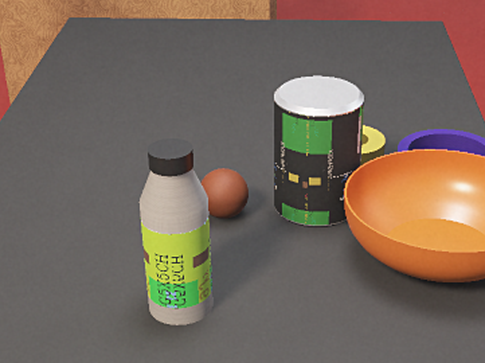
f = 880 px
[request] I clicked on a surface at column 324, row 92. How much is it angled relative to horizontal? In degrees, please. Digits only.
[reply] 0
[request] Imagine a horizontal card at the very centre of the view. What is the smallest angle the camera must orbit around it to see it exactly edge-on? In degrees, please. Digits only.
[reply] 29
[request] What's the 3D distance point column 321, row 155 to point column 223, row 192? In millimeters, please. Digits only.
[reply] 89
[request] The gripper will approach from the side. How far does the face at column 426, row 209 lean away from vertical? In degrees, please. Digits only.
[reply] 59
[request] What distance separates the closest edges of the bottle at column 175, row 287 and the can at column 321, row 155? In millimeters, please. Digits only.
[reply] 115
